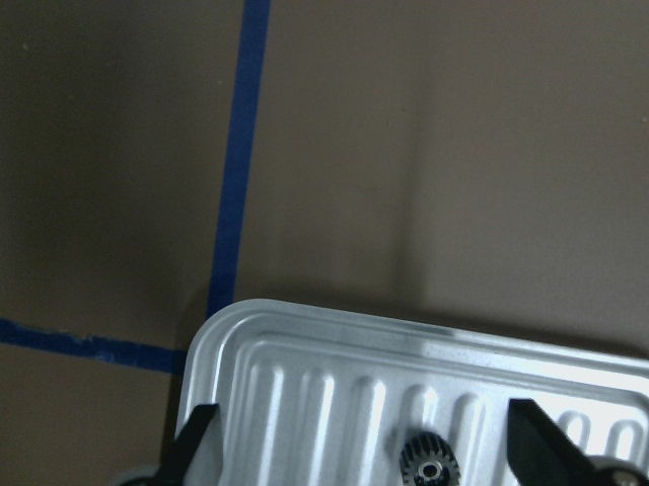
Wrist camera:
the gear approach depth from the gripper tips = 16 mm.
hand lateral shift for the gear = Right 27 mm.
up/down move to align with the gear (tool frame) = Down 29 mm.
